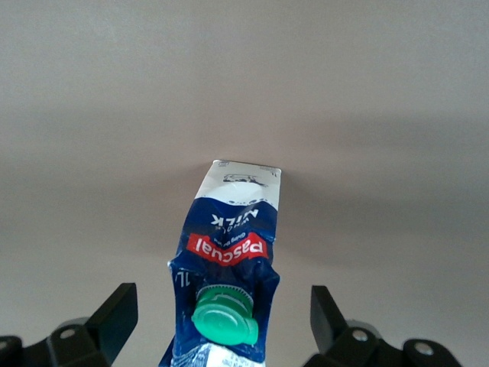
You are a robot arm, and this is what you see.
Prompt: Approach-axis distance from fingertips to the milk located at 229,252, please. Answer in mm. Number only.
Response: 15

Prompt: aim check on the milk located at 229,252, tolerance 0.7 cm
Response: no

